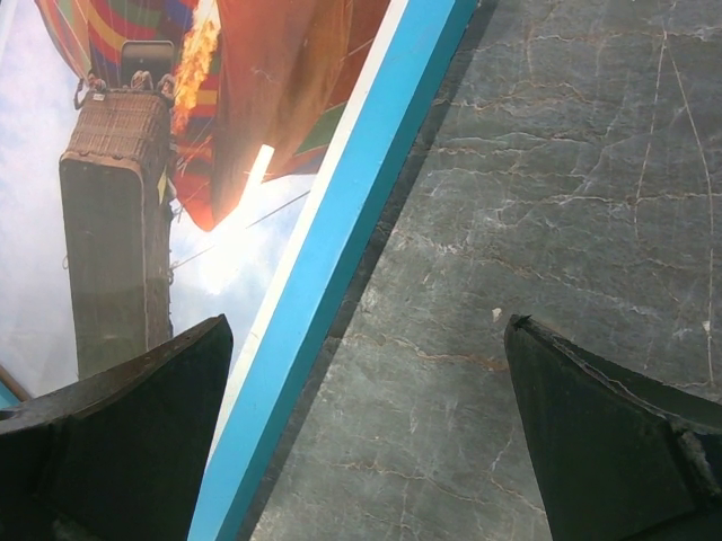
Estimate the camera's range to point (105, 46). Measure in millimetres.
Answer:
287 mm
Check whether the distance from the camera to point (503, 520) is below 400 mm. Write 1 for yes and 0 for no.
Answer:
1
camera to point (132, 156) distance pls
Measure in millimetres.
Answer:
276 mm
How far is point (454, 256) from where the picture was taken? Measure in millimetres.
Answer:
206 mm
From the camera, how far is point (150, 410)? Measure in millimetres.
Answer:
97 mm
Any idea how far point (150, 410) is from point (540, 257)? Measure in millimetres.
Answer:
150 mm
